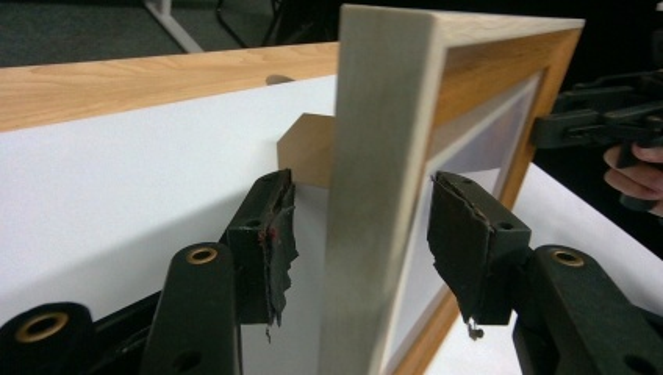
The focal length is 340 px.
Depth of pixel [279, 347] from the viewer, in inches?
roughly 7.8 in
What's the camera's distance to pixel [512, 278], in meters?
roughly 0.075 m
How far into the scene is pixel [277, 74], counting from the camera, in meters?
roughly 0.442 m
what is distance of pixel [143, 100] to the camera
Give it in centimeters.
roughly 31.5 cm
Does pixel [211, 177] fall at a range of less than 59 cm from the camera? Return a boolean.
true
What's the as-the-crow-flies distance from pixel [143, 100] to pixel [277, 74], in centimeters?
roughly 17.8 cm
